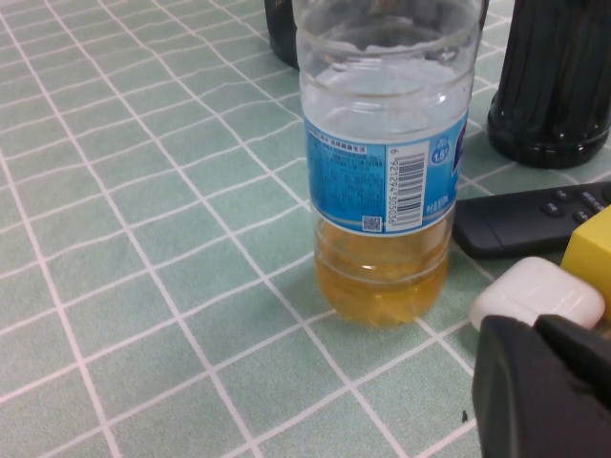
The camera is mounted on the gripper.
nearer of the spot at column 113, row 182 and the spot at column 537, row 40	spot at column 537, row 40
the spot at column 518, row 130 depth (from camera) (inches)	13.8
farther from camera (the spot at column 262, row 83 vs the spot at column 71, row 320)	spot at column 262, row 83
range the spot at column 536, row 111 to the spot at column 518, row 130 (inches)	0.6
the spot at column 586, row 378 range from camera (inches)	3.4
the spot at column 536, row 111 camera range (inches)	13.3
